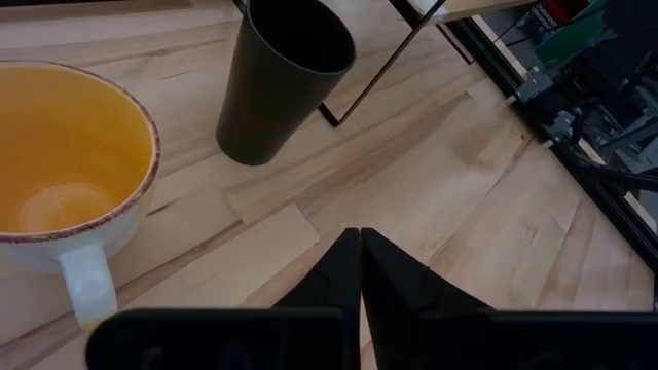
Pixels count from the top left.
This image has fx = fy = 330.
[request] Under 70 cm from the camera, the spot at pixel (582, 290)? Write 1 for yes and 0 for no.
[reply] 1
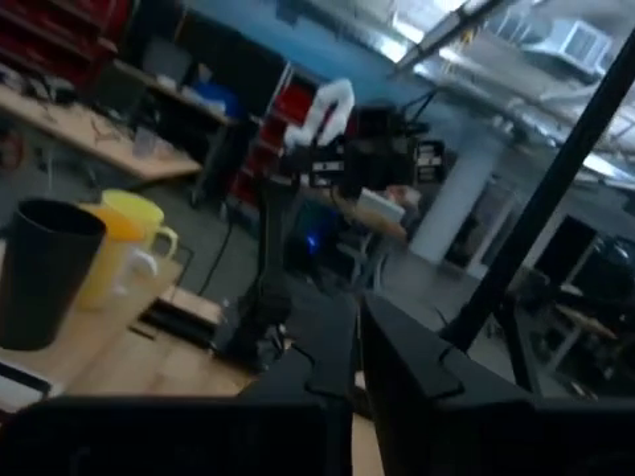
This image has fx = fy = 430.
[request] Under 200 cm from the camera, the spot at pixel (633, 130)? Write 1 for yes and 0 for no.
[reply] 0
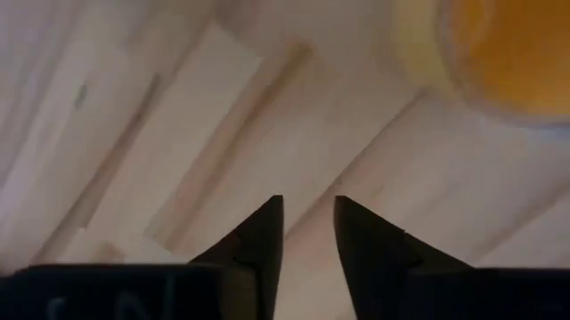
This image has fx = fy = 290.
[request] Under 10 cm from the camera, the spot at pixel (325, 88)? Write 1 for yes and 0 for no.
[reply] 0
